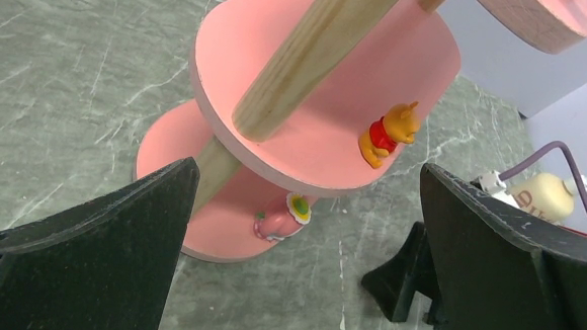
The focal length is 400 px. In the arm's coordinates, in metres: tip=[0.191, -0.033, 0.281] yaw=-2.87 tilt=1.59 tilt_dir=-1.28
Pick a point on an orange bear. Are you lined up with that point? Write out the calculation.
Orange bear: pixel (388, 136)
Where the gripper would land, going straight down: (129, 323)
Error right in the image ≈ 0.094 m
Error up in the image ≈ 0.092 m
Image right, in the arm's axes = (cos(yaw), sin(yaw)) = (cos(-2.87), sin(-2.87)) = (-0.963, -0.268)
Image up, in the arm's axes = (-sin(yaw), cos(yaw)) = (0.268, -0.963)
Move = error right × image right + error up × image up = 0.094 × (-0.963, -0.268) + 0.092 × (0.268, -0.963) = (-0.066, -0.114) m
Goal = tip + move = (0.191, -0.033) + (-0.066, -0.114) = (0.125, -0.147) m
Length of the move = √((-0.066)² + (-0.114)²) = 0.132 m
Lined up (within 0.02 m)? 0.132 ≥ 0.02, so no
